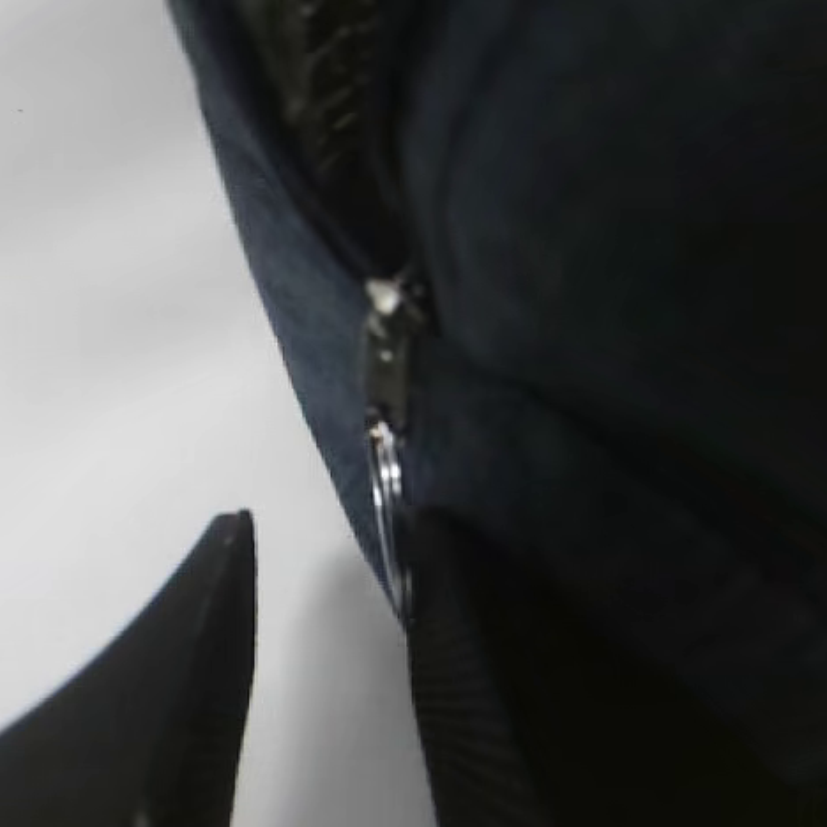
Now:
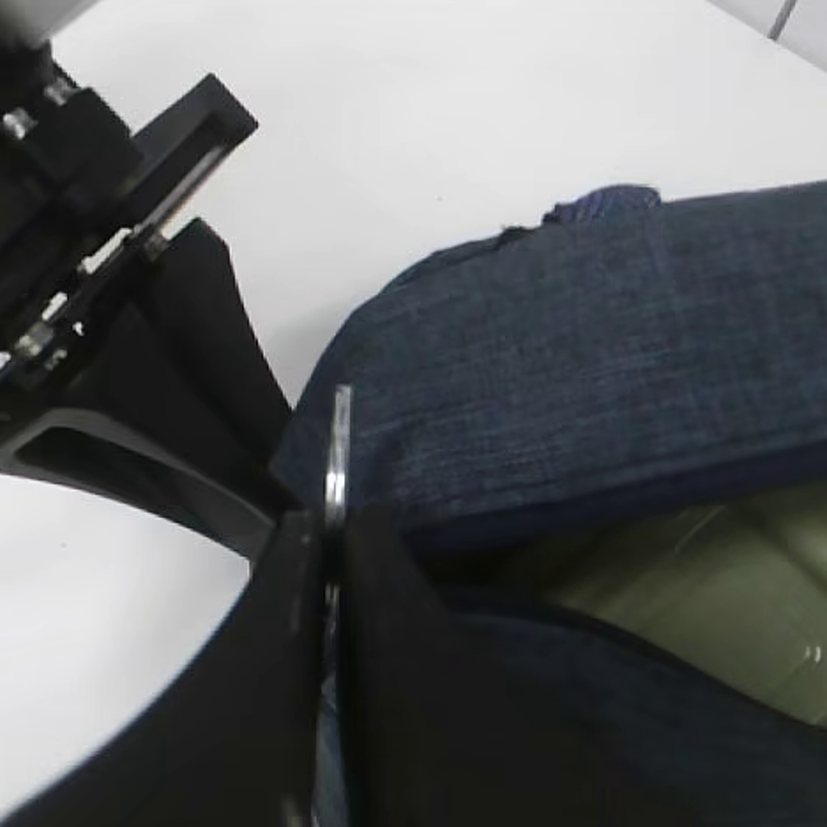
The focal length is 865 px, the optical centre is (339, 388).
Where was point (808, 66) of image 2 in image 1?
out of view
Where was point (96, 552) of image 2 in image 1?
[13, 332]
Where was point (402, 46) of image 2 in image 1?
out of view
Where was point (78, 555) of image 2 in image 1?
out of view
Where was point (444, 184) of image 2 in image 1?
out of view
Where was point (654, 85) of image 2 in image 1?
out of view
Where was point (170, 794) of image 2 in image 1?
on the gripper
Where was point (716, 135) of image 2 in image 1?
out of view
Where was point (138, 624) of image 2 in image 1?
[85, 426]
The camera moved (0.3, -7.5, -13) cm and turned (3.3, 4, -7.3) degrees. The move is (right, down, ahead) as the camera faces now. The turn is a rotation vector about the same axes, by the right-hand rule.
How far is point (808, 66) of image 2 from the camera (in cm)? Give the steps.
Same point in image 1: out of view, so can't triangulate
Depth by eye ~ 51.5 cm
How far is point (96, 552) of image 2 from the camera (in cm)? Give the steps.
Same point in image 1: (13, 332)
Lens distortion: small
Corrected for the turn = (13, 332) rotated by (-3.3, -4, 7.3) degrees = (-50, 335)
Shift in y = 335 - 552 = -217 px
Pixels from centre = 335 - 388 = -53 px
Depth = (focal length * move down - pixels from centre * move ahead) / shift = (865 * (-7.5) - (-53) * (-13)) / (-217) = (-6487.5 - 689) / (-217) = -7176.5 / (-217) = 33.1 cm
